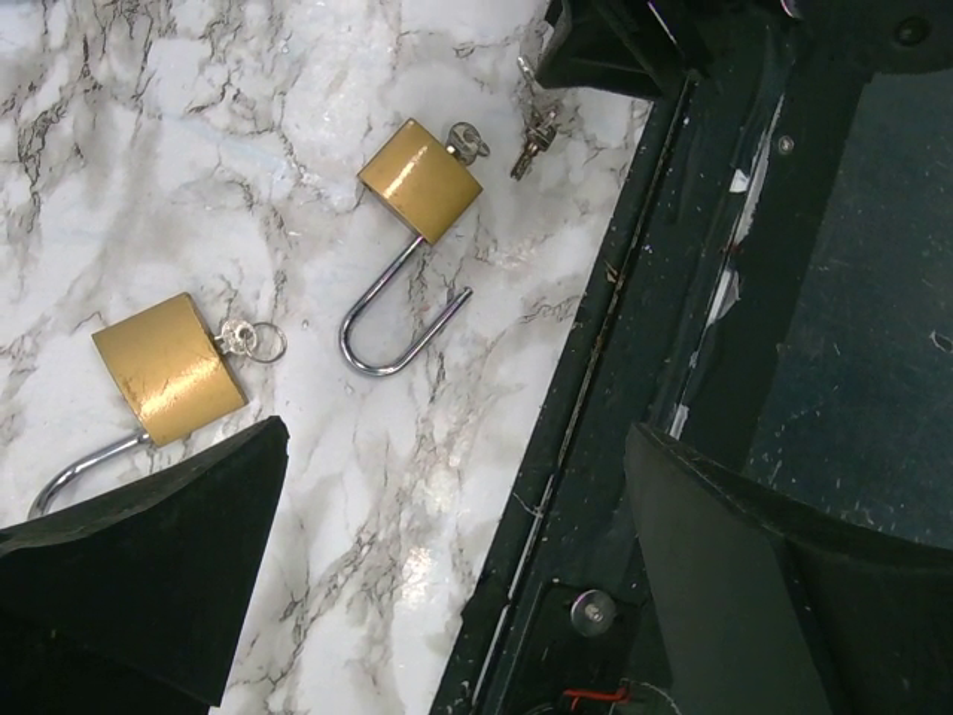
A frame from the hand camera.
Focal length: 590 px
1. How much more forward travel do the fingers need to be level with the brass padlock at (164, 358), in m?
Approx. 0.111 m.
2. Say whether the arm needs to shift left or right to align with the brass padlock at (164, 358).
left
